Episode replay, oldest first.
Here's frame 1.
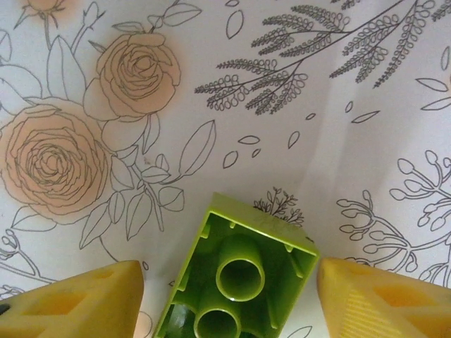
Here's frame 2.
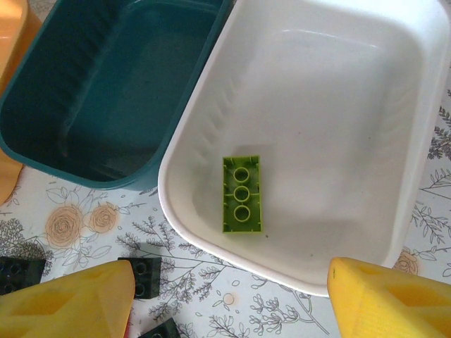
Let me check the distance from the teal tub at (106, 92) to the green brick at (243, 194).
19.1 centimetres
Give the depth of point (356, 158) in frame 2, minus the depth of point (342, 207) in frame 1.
14.8 centimetres
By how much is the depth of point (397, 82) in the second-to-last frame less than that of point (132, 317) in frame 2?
14.8 centimetres
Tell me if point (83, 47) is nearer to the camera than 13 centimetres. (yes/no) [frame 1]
yes
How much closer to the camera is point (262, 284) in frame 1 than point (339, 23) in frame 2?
18.3 centimetres
